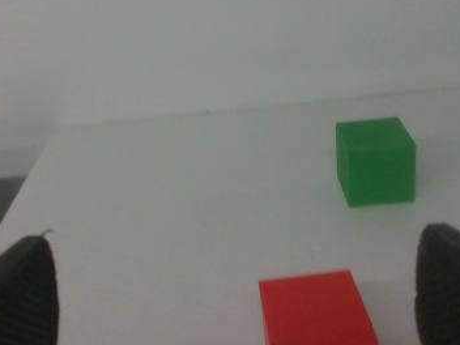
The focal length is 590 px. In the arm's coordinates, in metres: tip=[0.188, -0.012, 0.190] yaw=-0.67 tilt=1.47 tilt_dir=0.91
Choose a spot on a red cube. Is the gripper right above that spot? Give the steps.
Red cube: pixel (318, 314)
Going straight down, the gripper lands: below the image
Error right in the image ≈ 0.037 m
Error up in the image ≈ 0.134 m
Image right, in the arm's axes = (cos(yaw), sin(yaw)) = (cos(-0.67), sin(-0.67)) = (0.784, -0.621)
Image up, in the arm's axes = (-sin(yaw), cos(yaw)) = (0.621, 0.784)
Move = error right × image right + error up × image up = 0.037 × (0.784, -0.621) + 0.134 × (0.621, 0.784) = (0.112, 0.082) m
Goal = tip + move = (0.188, -0.012) + (0.112, 0.082) = (0.300, 0.070) m
Distance to move = √(0.112² + 0.082²) = 0.139 m
Lined up (within 0.02 m)? 0.139 ≥ 0.02, so no
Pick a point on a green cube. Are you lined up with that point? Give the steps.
Green cube: pixel (375, 160)
Going straight down, the gripper lands: below the image
Error right in the image ≈ 0.106 m
Error up in the image ≈ 0.297 m
Image right, in the arm's axes = (cos(yaw), sin(yaw)) = (cos(-0.67), sin(-0.67)) = (0.784, -0.621)
Image up, in the arm's axes = (-sin(yaw), cos(yaw)) = (0.621, 0.784)
Move = error right × image right + error up × image up = 0.106 × (0.784, -0.621) + 0.297 × (0.621, 0.784) = (0.268, 0.167) m
Goal = tip + move = (0.188, -0.012) + (0.268, 0.167) = (0.456, 0.155) m
Distance to move = √(0.268² + 0.167²) = 0.316 m
Lined up (within 0.02 m)? 0.316 ≥ 0.02, so no
